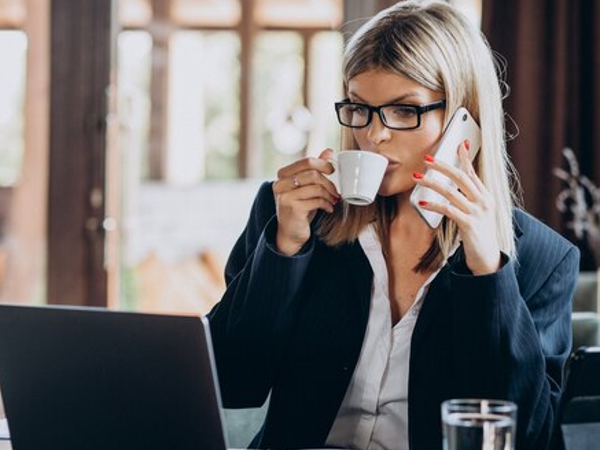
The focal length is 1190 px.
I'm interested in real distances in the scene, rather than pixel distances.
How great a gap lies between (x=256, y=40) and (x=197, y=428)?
11.5 ft

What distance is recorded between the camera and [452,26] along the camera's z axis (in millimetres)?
1924

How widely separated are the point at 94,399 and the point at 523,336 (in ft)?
2.35

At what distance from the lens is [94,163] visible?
15.0ft

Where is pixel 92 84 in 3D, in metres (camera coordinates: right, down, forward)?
(-0.80, -0.54, 4.54)

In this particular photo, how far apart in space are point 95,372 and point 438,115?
0.84 m

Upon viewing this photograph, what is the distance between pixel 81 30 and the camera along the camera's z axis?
4.55 meters

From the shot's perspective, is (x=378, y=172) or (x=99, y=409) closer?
(x=99, y=409)

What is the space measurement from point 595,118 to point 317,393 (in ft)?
7.89

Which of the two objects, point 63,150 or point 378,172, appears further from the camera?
point 63,150

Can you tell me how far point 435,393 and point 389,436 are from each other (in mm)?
100

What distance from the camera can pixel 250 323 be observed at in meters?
1.85

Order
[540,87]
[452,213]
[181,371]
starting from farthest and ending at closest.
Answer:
[540,87]
[452,213]
[181,371]

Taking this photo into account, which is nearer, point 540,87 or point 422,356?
point 422,356

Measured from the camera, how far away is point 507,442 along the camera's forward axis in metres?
1.18

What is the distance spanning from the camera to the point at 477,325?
1713 millimetres

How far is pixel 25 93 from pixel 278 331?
121 inches

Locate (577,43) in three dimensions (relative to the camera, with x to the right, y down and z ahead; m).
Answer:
(0.92, -0.60, 3.96)

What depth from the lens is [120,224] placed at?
459cm

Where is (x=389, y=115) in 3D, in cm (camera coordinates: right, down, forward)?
(14, -17, 185)

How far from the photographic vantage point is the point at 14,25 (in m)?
4.68

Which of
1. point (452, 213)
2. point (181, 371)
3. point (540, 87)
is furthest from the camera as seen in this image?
point (540, 87)

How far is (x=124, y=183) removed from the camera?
4.59 m
